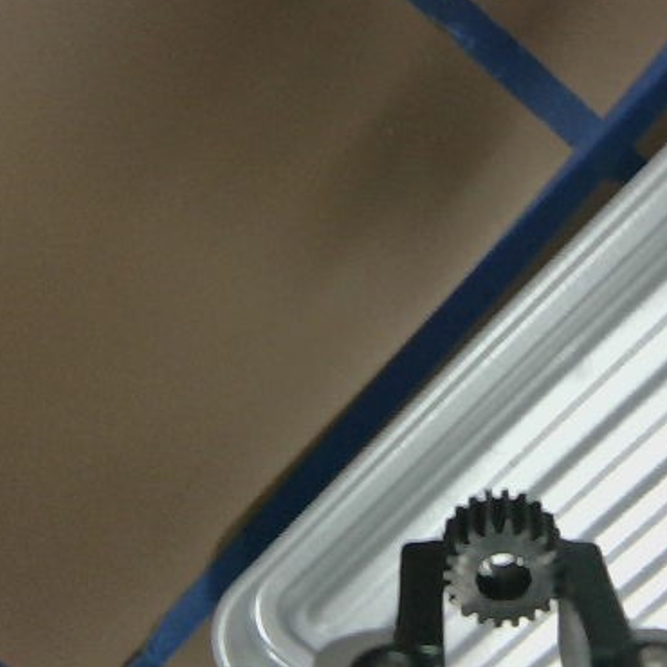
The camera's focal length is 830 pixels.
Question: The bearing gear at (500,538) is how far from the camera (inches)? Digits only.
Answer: 5.8

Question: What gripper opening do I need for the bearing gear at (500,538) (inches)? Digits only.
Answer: 0.7

